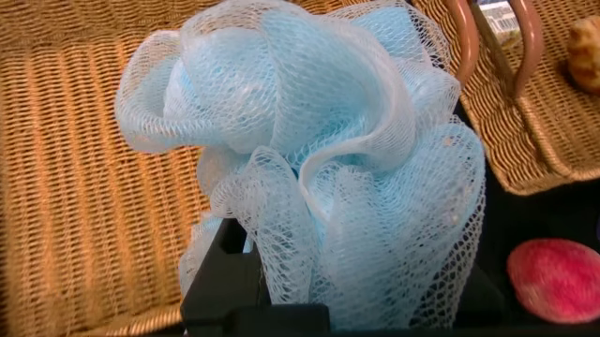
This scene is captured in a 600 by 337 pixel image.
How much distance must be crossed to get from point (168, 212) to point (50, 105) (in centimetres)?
16.0

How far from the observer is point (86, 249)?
10.19 inches

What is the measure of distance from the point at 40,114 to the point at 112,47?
96 millimetres

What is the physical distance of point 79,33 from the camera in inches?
12.20

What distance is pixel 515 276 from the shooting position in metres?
0.271

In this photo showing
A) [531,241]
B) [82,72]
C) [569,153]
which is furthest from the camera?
[569,153]

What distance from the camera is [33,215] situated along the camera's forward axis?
262mm

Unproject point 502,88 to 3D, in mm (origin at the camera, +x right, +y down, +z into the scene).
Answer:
(199, -76, 287)

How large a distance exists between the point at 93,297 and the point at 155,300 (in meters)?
0.050

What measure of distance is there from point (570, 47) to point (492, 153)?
0.168 metres

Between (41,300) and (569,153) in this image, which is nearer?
(41,300)

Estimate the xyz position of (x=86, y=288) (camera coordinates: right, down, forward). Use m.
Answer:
(-0.173, 0.101, 0.250)

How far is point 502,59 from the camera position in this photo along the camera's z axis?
10.91 inches

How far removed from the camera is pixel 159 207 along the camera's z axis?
27.6cm

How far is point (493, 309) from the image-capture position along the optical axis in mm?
68

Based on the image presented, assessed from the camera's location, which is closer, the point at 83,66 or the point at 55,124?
the point at 55,124

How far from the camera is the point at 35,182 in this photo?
10.65 inches
